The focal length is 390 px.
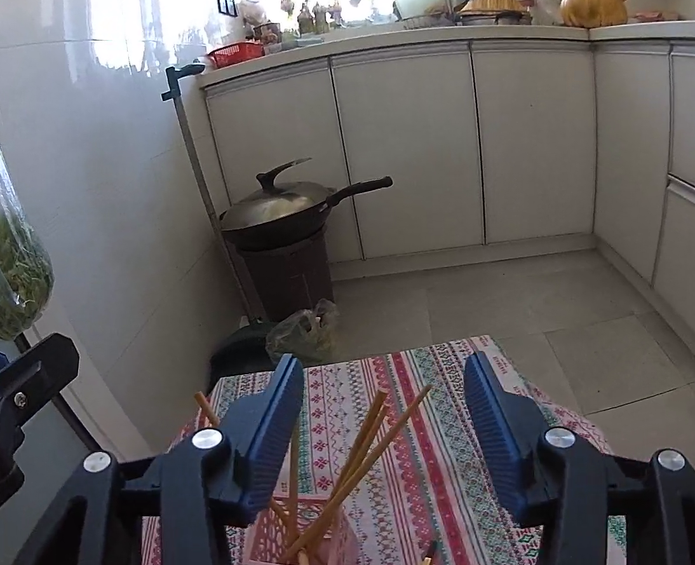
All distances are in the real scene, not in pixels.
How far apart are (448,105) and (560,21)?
68.2 cm

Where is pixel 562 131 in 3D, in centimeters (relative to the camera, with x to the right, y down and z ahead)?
(65.7, -46.5, 101.3)

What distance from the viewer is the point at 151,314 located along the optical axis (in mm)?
782

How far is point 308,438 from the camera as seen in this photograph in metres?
0.48

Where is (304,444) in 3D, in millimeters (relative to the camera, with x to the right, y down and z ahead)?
(-58, 207, 472)

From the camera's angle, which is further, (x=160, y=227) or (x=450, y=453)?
(x=160, y=227)

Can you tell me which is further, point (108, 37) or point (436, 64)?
point (436, 64)

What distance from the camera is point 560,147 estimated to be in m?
1.04

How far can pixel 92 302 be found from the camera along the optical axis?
1.980ft

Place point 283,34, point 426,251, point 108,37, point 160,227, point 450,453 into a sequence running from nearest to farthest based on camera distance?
point 450,453, point 108,37, point 160,227, point 426,251, point 283,34

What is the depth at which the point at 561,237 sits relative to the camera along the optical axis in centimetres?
119.8

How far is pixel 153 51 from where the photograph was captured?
0.79 meters

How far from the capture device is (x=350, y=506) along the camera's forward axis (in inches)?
15.22

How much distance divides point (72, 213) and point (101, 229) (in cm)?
8.4

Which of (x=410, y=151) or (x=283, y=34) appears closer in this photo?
(x=410, y=151)

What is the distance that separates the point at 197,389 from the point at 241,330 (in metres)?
0.21

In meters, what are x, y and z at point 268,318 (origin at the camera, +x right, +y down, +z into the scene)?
(-0.240, 0.110, 1.168)

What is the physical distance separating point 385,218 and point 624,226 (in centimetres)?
75.3

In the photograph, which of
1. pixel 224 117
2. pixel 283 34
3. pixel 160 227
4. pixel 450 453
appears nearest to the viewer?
pixel 450 453

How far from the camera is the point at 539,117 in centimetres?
100.2

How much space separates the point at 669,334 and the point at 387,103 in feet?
3.39

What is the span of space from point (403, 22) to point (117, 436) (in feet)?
5.16

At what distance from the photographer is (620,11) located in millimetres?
725
